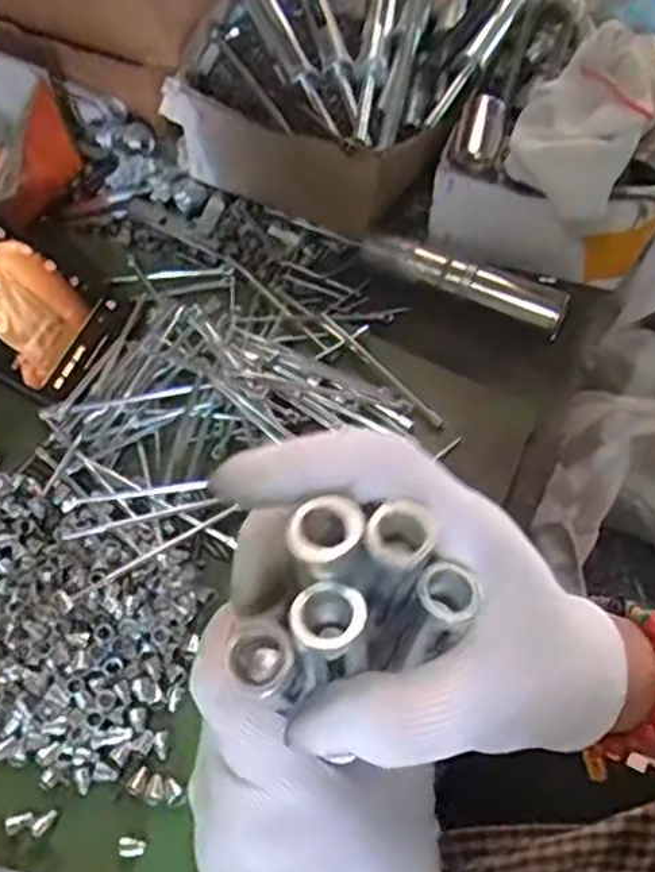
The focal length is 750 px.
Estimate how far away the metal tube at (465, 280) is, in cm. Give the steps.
Edges: (364, 239), (565, 318)
True size ≈ 12.5 cm
Size in pixels = √((565 - 364)² + (318 - 239)²) = 216 px
Depth = focal length · true size / size in pixels = 750 · 12.5 / 216 = 43.4 cm
